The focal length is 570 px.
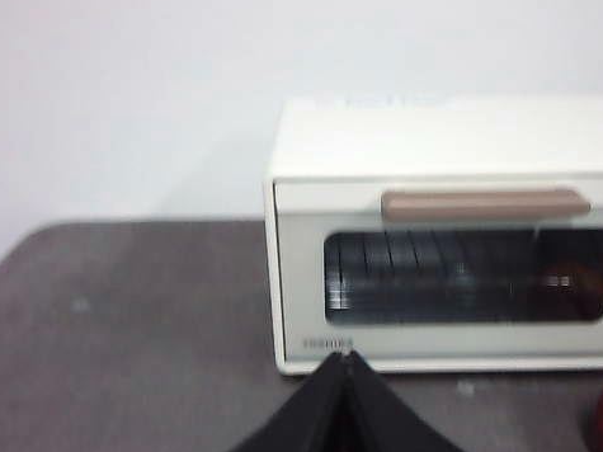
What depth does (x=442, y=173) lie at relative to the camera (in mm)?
382

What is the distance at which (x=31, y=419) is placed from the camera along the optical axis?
47.6 cm

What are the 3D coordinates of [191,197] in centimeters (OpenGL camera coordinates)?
(-15.0, 3.8, -80.1)

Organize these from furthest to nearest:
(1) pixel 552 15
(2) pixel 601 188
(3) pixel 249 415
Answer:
(1) pixel 552 15 → (3) pixel 249 415 → (2) pixel 601 188

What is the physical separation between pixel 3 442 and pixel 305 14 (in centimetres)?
53.4

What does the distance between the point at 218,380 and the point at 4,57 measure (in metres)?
0.491

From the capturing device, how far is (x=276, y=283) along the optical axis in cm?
44.0

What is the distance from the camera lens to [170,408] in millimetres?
479

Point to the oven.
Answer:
(499, 234)

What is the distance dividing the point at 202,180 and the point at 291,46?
0.698 feet

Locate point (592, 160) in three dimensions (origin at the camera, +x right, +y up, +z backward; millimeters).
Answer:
(201, 45, -389)

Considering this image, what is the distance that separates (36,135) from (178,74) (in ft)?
0.666

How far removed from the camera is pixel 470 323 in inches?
17.75

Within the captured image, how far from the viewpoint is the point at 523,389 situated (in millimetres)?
479

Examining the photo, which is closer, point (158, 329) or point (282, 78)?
point (158, 329)

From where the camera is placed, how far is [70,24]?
0.712 m

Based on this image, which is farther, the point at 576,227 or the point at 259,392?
the point at 259,392

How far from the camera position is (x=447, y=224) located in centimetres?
40.8
